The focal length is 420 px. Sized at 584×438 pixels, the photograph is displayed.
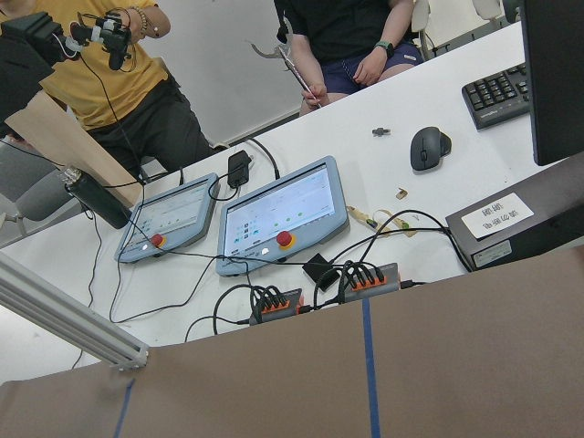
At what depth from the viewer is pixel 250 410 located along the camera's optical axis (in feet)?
1.751

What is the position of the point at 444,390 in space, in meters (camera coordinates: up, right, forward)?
(-0.179, 0.157, 0.437)

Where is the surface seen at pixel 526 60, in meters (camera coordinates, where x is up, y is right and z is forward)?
(0.152, 0.226, 0.407)

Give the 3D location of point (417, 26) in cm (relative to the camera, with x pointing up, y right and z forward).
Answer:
(66.7, 43.3, 146.7)

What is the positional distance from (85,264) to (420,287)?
103.7cm

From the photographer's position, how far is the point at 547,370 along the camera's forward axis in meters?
0.403

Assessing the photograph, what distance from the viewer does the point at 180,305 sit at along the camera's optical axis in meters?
0.900

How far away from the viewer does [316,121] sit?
1.092 m

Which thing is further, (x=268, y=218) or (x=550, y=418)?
(x=268, y=218)

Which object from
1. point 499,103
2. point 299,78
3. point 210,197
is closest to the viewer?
point 499,103

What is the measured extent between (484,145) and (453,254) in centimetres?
23.8

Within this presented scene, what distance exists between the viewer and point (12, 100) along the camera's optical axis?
1061 millimetres

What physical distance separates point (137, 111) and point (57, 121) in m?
0.392

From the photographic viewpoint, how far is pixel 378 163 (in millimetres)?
870

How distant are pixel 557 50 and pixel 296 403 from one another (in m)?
0.470

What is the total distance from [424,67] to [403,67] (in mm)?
456

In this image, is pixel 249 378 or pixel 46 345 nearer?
pixel 249 378

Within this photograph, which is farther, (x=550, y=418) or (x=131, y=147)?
(x=131, y=147)

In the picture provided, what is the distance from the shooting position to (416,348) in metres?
0.480

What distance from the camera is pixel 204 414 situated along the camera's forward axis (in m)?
0.563

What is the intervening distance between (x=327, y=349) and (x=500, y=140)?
49.7 cm

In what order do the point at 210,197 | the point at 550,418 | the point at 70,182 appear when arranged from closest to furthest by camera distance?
1. the point at 550,418
2. the point at 210,197
3. the point at 70,182

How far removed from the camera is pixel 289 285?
778 mm
